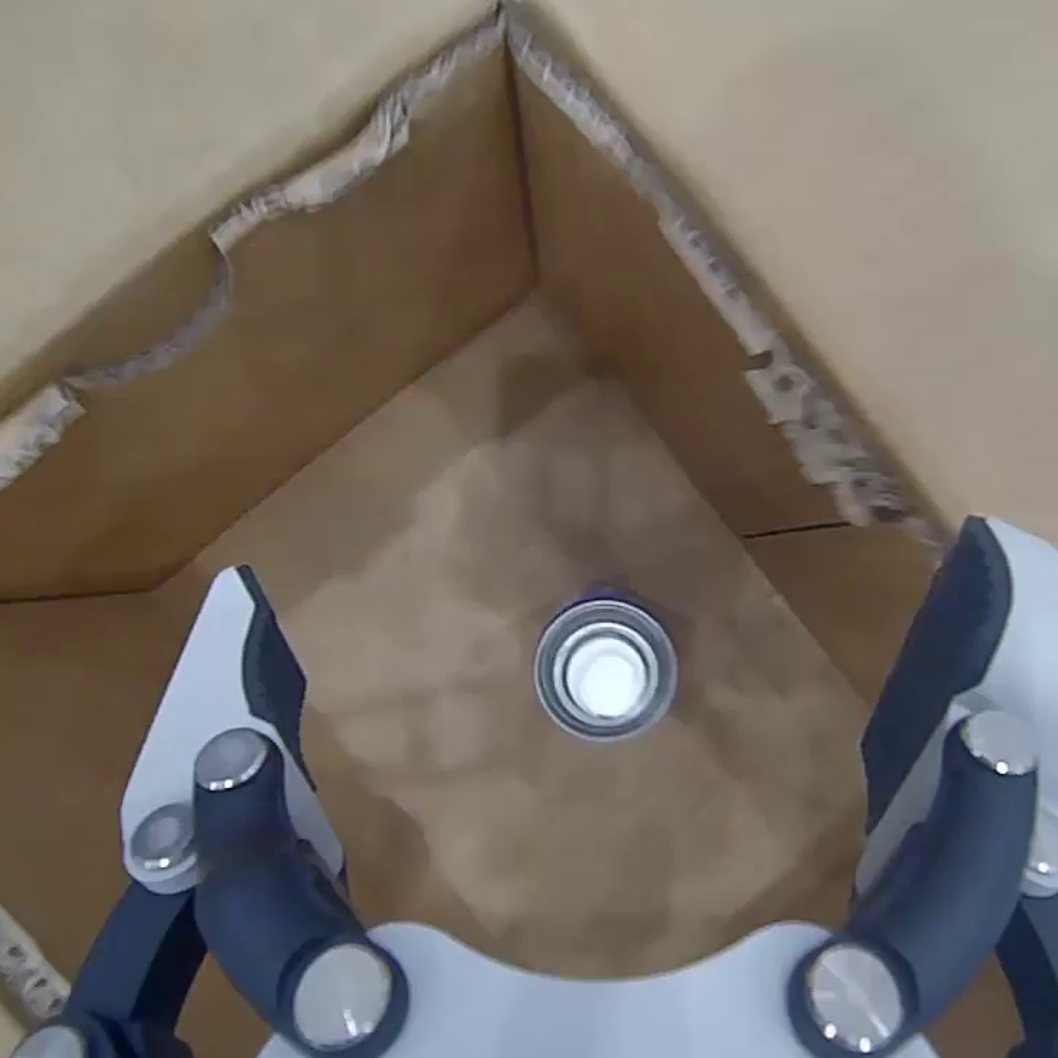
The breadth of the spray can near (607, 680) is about 4 centimeters.
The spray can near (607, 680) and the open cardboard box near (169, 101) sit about 18 centimeters from each other.
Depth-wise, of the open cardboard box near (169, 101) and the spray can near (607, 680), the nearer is the open cardboard box.
